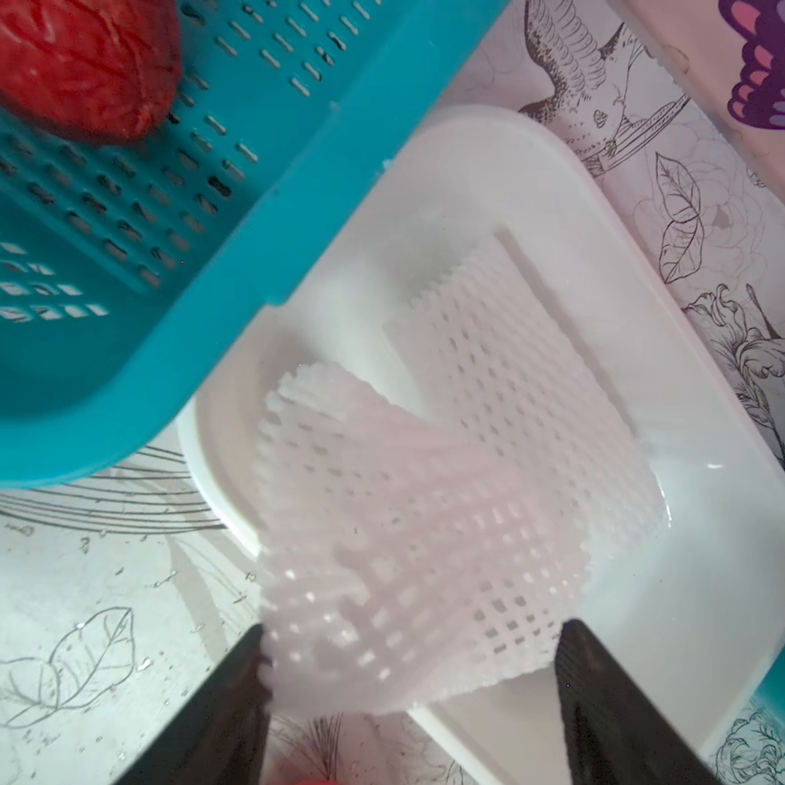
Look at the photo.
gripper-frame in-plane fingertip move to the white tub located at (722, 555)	right: 14.3 centimetres, then down: 7.0 centimetres
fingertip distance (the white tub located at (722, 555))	18.6 centimetres
